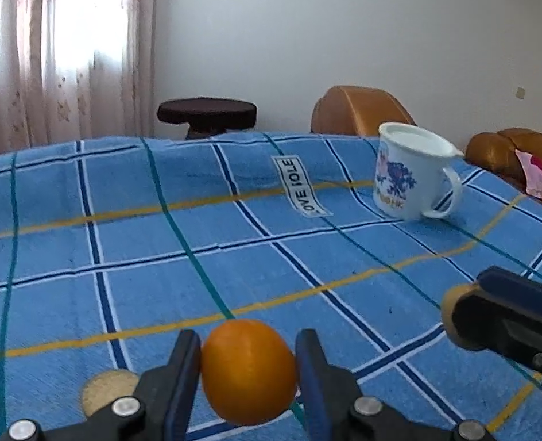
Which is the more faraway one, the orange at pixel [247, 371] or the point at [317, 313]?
The point at [317, 313].
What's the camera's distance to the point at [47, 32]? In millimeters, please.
Around 1124 millimeters.
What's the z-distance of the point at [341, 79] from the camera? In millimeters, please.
Around 2313 millimeters.
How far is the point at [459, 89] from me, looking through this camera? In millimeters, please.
Around 2257 millimeters.
